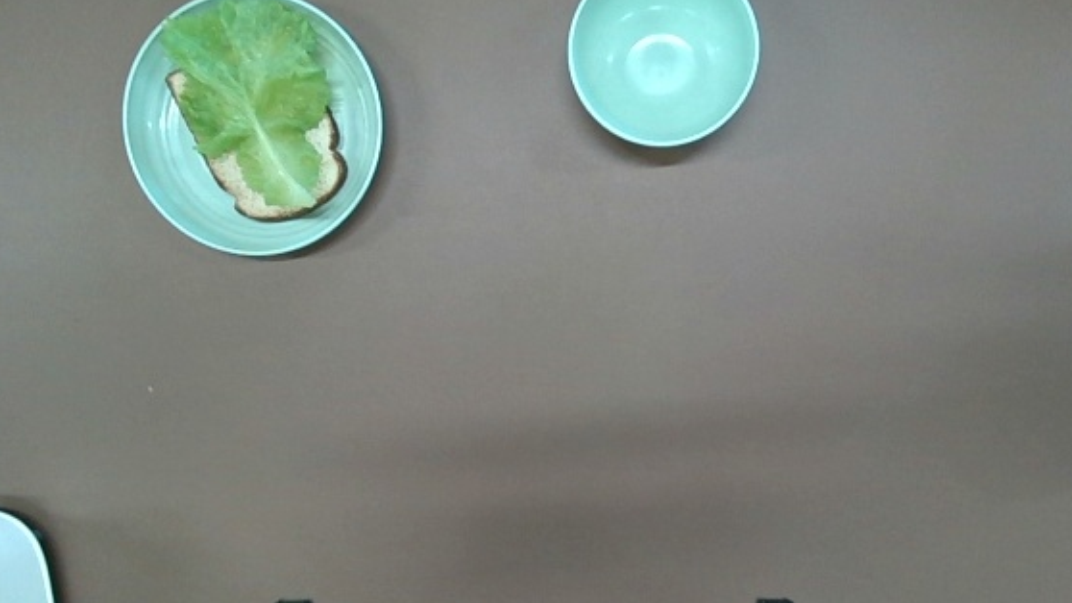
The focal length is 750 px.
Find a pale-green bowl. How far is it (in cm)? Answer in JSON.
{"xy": [665, 47], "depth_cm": 56.0}
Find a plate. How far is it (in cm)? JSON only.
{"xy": [175, 177], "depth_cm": 57.7}
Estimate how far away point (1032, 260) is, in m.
0.582
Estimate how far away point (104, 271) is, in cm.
60.0
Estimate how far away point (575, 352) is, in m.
0.597
